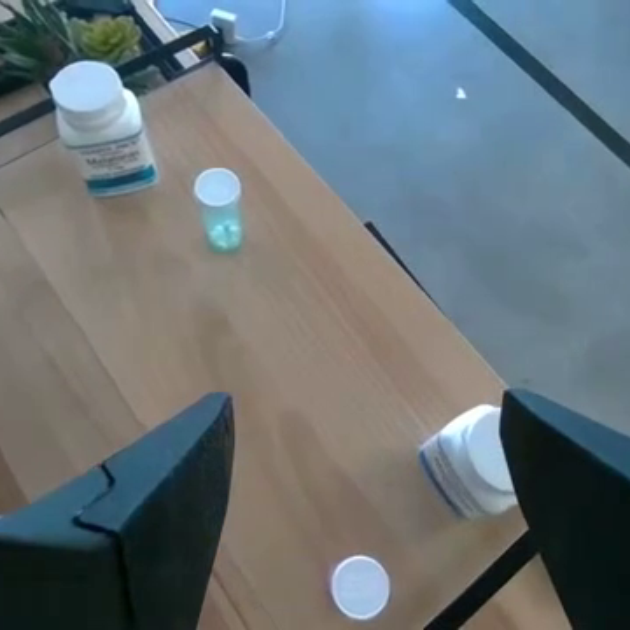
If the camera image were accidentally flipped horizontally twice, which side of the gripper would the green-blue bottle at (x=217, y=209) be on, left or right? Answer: left
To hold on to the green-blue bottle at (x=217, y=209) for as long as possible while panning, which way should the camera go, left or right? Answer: left
